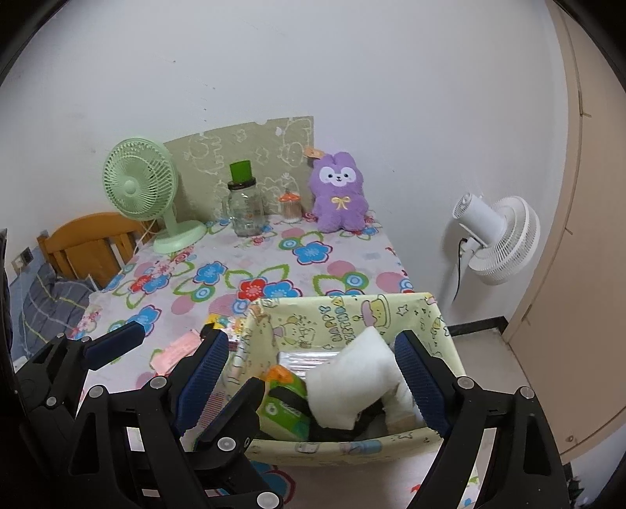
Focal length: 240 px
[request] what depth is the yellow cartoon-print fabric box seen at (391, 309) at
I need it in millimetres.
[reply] It's roughly 246 mm from the lens.
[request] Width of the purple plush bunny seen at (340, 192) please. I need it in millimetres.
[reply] roughly 126 mm
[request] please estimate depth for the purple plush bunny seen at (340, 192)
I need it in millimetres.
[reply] Its depth is about 550 mm.
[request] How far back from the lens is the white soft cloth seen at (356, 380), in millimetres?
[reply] 190 mm or so.
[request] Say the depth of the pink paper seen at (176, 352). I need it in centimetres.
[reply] It's 29.6 cm away.
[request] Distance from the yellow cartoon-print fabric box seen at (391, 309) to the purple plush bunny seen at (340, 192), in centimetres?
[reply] Just about 37.8 cm.
